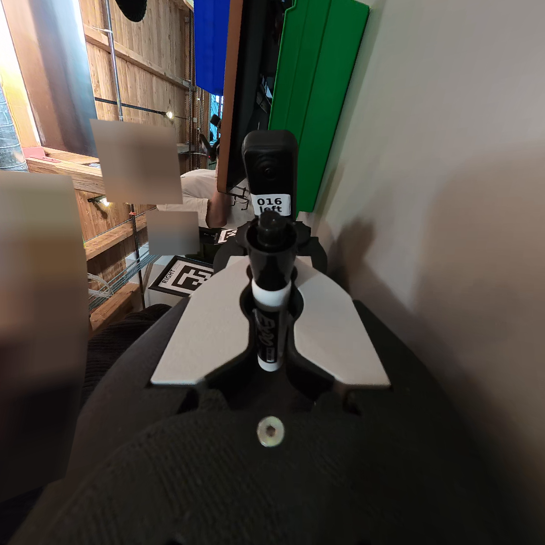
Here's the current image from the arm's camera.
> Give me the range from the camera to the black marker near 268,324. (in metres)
about 0.11 meters
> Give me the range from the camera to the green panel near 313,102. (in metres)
about 0.34 meters
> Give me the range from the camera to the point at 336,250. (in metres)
about 0.23 meters
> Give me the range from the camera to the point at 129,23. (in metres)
about 3.38 meters
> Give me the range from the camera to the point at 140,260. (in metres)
about 4.04 meters
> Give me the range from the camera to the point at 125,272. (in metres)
about 3.72 meters
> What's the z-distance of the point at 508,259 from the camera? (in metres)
about 0.07 meters
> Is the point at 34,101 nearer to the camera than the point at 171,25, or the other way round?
the point at 34,101
